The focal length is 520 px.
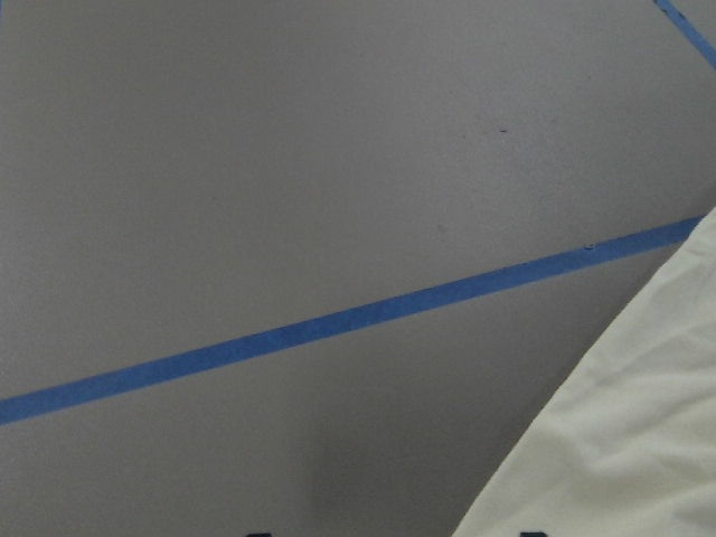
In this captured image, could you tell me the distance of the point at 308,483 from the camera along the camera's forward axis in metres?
0.19

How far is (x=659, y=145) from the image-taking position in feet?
0.88

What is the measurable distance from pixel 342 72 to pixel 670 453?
23.6 cm

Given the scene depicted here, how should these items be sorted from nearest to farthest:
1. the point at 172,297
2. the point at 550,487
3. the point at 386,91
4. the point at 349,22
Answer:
1. the point at 550,487
2. the point at 172,297
3. the point at 386,91
4. the point at 349,22

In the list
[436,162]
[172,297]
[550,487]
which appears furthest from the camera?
[436,162]

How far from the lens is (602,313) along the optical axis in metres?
0.22

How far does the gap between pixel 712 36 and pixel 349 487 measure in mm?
330

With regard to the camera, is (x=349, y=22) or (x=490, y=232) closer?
(x=490, y=232)

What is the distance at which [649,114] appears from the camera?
0.28 meters

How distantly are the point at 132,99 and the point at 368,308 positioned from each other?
17.1 cm

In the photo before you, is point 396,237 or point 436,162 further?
point 436,162

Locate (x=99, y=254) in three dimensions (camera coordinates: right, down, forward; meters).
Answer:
(-0.114, -0.008, 0.229)

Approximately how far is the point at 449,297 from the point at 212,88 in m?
0.17

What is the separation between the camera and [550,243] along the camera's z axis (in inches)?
9.34

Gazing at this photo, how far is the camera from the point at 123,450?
190 mm

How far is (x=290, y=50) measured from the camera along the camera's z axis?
0.966 ft

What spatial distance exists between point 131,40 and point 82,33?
0.03 metres

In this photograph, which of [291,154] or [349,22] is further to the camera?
[349,22]

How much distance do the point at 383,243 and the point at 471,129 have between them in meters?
0.08

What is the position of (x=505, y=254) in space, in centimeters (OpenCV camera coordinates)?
(6.6, -0.8, 23.4)

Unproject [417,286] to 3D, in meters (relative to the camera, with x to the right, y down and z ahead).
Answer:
(0.026, 0.007, 0.225)

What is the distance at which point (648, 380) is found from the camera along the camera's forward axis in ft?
0.67

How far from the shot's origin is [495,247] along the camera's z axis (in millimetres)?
235
